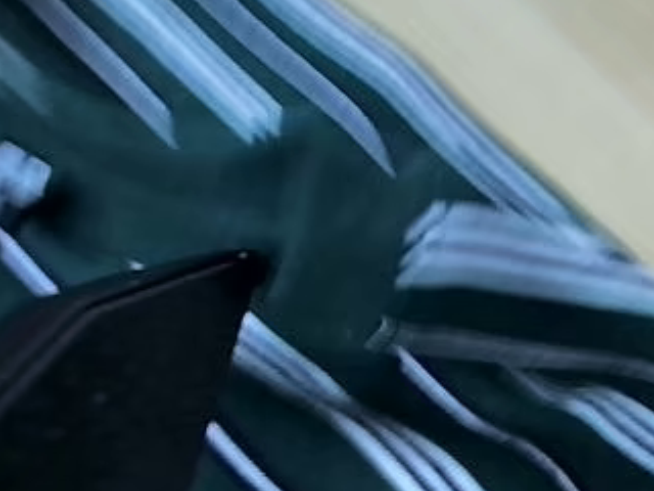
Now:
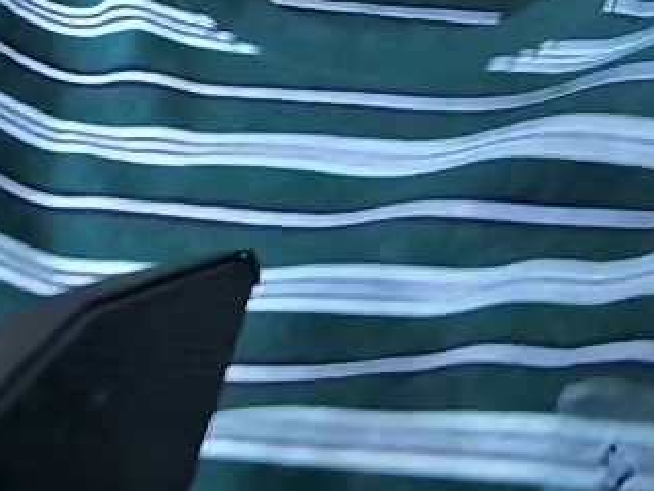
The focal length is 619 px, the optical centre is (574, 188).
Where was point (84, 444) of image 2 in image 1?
on the gripper
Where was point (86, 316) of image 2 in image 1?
on the gripper
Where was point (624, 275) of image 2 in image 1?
hidden
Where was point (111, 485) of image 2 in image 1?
on the gripper
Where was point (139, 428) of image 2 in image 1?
on the gripper
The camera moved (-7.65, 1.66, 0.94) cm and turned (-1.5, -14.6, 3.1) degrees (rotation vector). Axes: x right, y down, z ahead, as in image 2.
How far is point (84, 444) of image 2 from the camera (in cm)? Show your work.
Same point in image 1: it moves with the camera, so can't triangulate
Estimated depth: about 6.2 cm
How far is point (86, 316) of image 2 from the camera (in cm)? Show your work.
Same point in image 1: it moves with the camera, so can't triangulate
Estimated depth: about 6.3 cm
